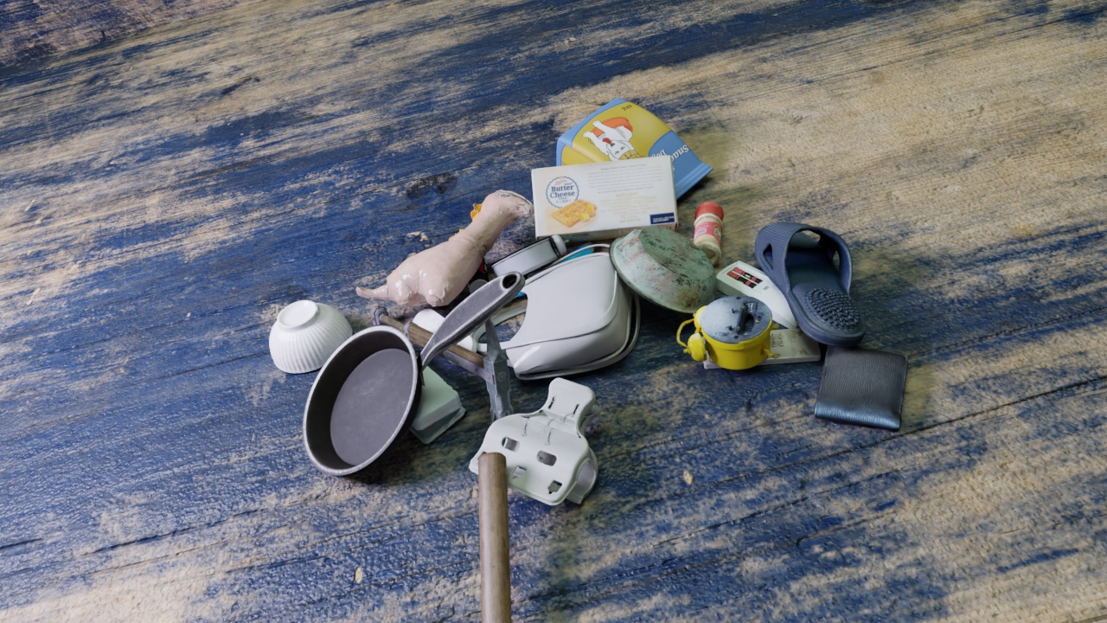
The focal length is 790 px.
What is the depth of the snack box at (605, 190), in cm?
117.5
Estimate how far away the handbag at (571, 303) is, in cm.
105.6
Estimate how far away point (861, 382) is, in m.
0.868
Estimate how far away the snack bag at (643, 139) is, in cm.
127.5
